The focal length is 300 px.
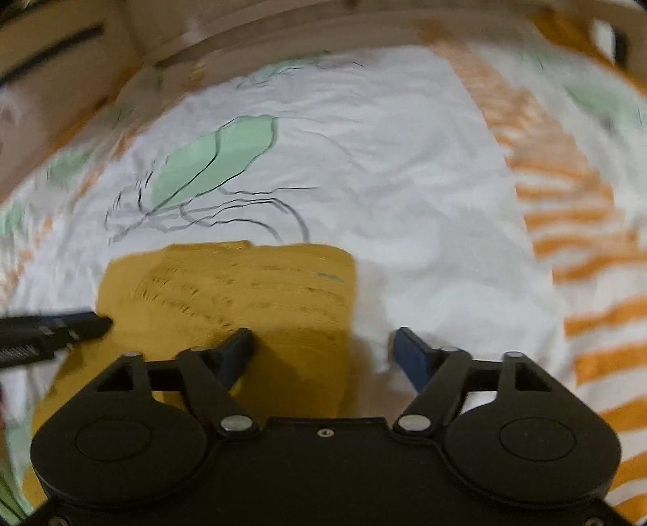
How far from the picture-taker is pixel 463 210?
0.646ft

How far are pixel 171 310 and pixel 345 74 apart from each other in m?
0.524

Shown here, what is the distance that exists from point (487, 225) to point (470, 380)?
0.444 ft

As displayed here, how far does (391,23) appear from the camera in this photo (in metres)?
0.737

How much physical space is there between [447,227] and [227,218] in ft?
0.603

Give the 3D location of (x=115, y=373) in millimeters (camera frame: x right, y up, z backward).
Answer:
(-65, -33, -72)

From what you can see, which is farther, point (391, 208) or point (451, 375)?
point (391, 208)

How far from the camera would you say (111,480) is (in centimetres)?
3.2

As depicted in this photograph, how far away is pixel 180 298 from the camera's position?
0.163m

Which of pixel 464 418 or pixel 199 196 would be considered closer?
pixel 464 418

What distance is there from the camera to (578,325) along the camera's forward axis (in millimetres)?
119

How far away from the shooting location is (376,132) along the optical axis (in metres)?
0.303

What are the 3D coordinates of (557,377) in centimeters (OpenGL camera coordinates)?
(11.1, -5.3, -10.7)

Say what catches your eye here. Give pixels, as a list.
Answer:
- garment (242,291)

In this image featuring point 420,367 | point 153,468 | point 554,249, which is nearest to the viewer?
point 153,468

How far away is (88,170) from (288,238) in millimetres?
767

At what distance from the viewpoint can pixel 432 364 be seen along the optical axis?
0.308 ft

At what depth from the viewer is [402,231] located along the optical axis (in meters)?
0.195
